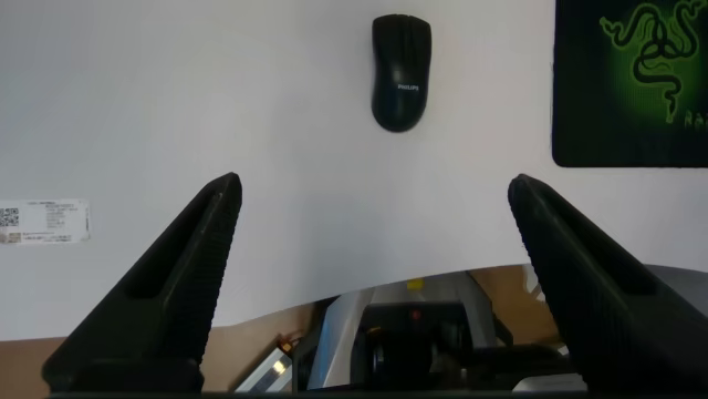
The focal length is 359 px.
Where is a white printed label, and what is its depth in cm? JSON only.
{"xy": [41, 222], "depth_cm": 30.9}
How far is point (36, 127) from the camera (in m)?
0.307
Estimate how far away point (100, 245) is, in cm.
31.9
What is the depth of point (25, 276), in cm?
30.9
